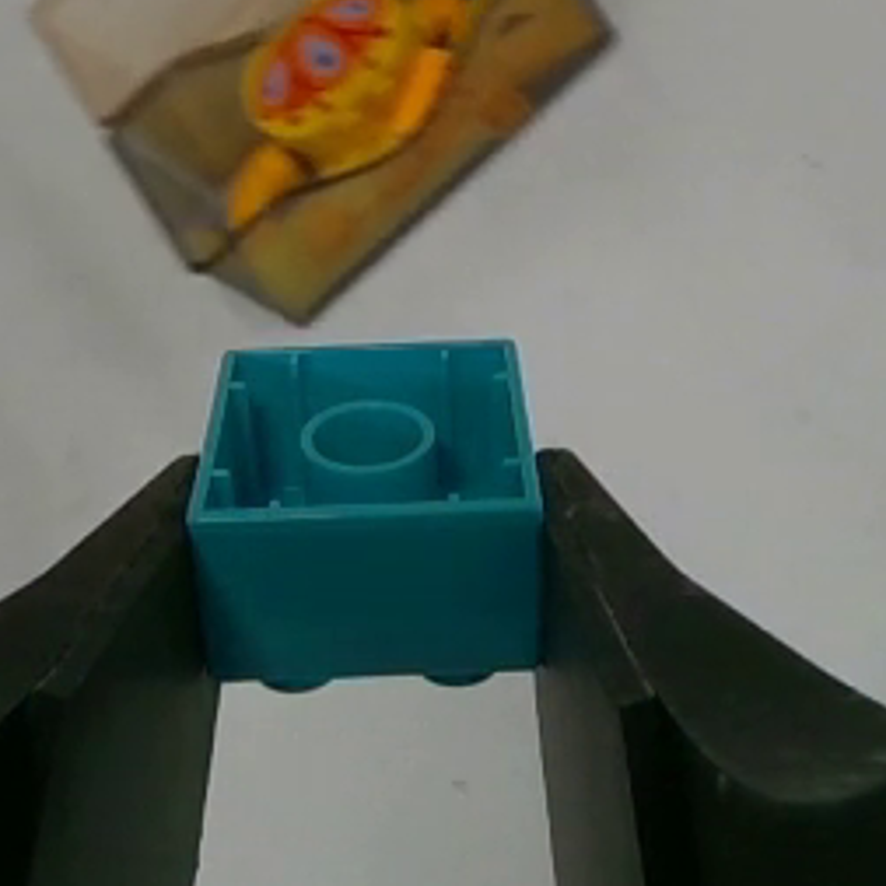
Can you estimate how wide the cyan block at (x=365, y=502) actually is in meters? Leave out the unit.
0.031
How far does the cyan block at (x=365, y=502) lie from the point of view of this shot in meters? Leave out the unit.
0.133
